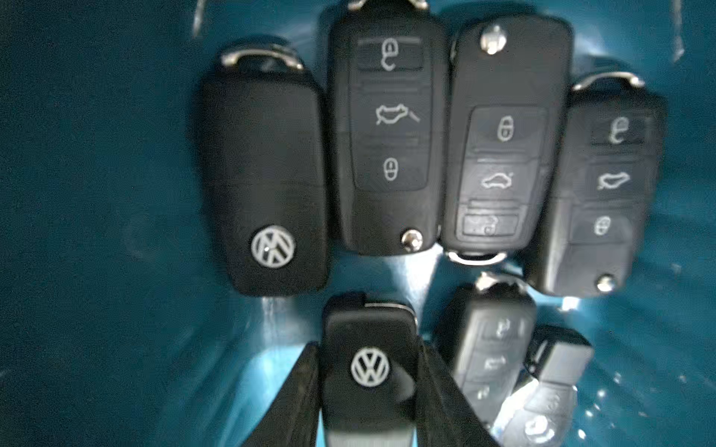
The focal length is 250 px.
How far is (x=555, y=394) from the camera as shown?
3.93 inches

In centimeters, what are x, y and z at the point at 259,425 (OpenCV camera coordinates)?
(-2.5, 4.7, 5.9)

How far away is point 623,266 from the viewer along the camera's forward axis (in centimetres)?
8.0

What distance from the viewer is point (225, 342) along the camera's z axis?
8.8cm

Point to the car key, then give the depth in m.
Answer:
(369, 371), 0.079 m

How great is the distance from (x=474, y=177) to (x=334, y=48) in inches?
1.98

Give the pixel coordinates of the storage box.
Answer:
(97, 232)

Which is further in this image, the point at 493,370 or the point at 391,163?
the point at 493,370

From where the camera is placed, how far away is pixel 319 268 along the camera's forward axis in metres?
0.079

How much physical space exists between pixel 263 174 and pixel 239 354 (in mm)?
68

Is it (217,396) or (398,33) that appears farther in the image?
(217,396)

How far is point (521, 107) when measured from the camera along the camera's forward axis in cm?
6.8

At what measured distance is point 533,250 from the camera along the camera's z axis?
84 millimetres

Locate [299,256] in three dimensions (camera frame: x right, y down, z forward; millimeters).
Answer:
(-20, 12, 77)

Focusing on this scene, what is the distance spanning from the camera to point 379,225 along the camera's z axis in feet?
0.241

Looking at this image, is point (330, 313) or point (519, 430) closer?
point (330, 313)

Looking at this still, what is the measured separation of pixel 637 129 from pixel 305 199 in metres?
0.095

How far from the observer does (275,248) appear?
0.075 metres
